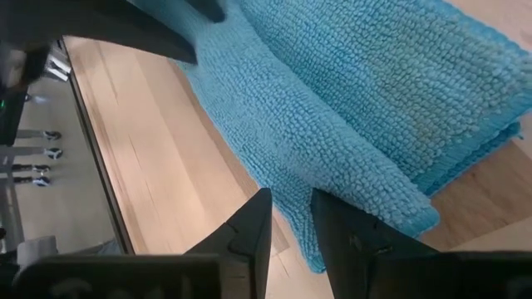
> Do I correct left or right to get aligned with the blue towel @ (x=362, y=94)?
right
> I need the approach-axis distance from the fingertips to the blue towel @ (x=362, y=94).
0.7 cm
> Determine, in the wrist camera frame, whether the TCP must shift up or down to point straight at the blue towel @ (x=362, y=94).
up
